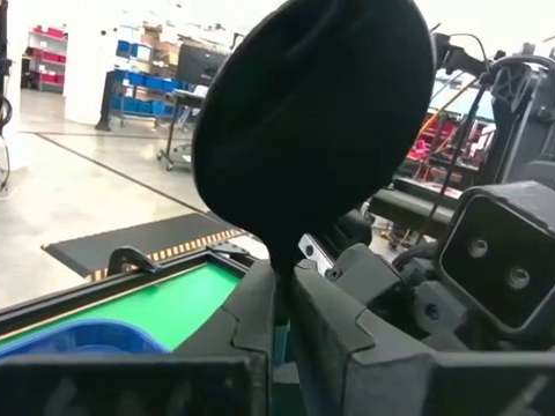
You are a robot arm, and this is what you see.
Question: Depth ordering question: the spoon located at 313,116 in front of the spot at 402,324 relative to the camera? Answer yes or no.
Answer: Yes.

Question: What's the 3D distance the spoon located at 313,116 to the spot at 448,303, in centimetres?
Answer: 11.7

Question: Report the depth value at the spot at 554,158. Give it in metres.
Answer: 0.301

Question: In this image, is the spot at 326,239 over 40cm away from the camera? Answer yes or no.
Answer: No.

